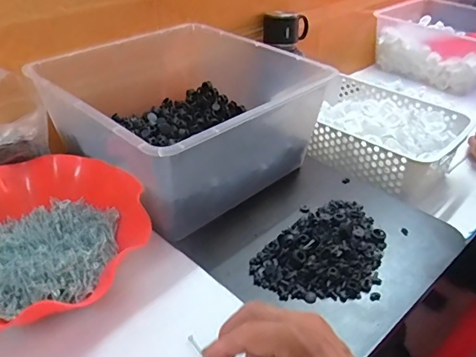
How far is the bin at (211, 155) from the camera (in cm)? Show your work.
Edge pixels: (23, 72), (335, 72)
Physical size ≈ 41.9 cm
Size in pixels = 335 − 23 = 312 px
Focal length ≈ 440 px
Distance from the camera = focal length × physical size / size in pixels = 440 × 41.9 / 312 = 59.1 cm
